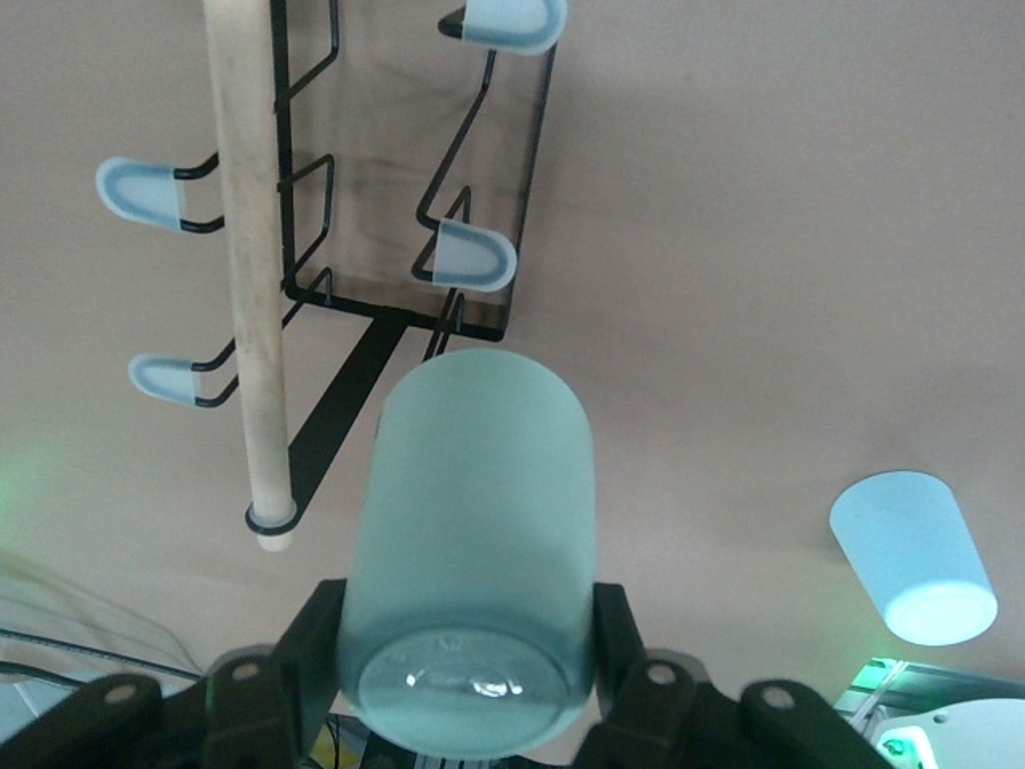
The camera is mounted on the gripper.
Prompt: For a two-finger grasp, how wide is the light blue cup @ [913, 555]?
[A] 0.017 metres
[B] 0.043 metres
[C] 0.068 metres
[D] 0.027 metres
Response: C

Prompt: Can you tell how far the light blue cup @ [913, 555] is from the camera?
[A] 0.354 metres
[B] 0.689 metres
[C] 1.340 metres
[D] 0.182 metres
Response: A

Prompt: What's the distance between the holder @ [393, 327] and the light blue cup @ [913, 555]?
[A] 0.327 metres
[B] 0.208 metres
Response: A

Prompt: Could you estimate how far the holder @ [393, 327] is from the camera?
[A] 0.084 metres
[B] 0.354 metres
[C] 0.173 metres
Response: B

